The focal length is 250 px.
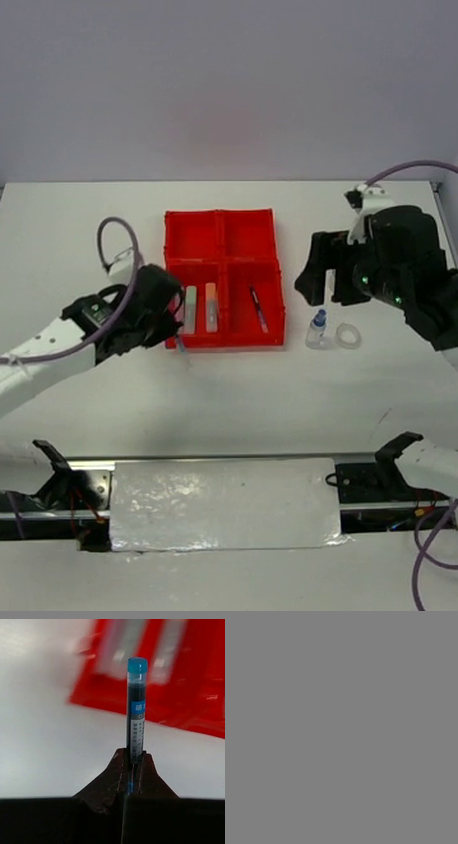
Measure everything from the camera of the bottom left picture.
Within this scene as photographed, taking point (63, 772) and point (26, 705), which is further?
point (63, 772)

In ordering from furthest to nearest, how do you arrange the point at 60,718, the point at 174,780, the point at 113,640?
1. the point at 174,780
2. the point at 60,718
3. the point at 113,640

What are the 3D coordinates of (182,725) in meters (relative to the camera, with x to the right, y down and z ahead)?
(0.078, -0.006, 0.272)

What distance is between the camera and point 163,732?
0.31m

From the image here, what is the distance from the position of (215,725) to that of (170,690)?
0.221ft

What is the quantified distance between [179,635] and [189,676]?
0.05 meters

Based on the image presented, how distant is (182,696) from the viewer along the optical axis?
0.850 feet

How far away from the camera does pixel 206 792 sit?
35.7 cm

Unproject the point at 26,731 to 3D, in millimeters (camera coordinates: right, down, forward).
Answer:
(-86, 0, 267)

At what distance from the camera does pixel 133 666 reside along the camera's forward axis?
113mm

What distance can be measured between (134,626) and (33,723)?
0.469 ft

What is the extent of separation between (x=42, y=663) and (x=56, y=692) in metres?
0.03

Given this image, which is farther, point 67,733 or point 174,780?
point 174,780

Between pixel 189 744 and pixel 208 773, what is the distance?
2.40 inches

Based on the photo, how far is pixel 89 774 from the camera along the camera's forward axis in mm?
298

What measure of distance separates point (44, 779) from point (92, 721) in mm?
82

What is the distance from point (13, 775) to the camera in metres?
0.27

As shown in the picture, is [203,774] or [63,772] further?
[203,774]

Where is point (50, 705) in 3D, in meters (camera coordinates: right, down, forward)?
(-0.063, -0.027, 0.267)

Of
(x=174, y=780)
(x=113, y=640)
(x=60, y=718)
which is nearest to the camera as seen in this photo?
(x=113, y=640)

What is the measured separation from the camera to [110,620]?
0.19 metres

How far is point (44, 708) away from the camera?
10.47 inches

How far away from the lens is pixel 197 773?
0.34m
